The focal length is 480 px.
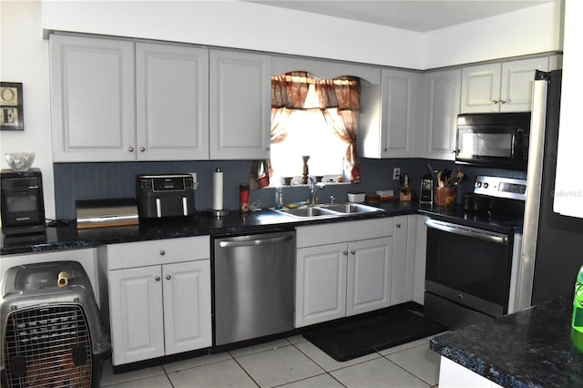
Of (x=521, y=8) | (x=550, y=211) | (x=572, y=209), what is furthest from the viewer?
(x=521, y=8)

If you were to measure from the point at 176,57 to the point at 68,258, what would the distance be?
147cm

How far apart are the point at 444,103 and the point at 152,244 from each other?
2.60 m

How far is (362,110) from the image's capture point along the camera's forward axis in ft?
13.7

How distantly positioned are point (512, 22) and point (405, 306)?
2322 mm

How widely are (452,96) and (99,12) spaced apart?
2.67 metres

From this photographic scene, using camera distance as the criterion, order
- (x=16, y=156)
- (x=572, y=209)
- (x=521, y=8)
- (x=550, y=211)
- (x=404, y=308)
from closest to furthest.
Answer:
(x=572, y=209)
(x=550, y=211)
(x=16, y=156)
(x=521, y=8)
(x=404, y=308)

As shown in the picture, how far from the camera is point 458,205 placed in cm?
407

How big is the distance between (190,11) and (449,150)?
2.27 metres

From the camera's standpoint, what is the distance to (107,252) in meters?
2.74

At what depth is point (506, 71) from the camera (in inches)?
137

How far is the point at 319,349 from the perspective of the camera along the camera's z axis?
3281mm

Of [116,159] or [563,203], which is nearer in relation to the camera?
[563,203]

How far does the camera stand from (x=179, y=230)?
2.93m

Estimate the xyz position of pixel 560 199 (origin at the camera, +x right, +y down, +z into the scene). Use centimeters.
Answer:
(62, 1, 110)

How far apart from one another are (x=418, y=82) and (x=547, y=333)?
9.79 feet

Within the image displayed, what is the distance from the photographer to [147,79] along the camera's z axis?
9.77 ft

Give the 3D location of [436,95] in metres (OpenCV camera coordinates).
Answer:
(1.22, -0.83, 4.04)

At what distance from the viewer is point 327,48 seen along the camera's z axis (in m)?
3.57

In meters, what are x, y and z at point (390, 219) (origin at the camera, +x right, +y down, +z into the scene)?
(0.78, 0.20, 3.76)

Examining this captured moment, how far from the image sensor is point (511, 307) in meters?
3.17

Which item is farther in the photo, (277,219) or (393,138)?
(393,138)

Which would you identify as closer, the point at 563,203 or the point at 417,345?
the point at 563,203
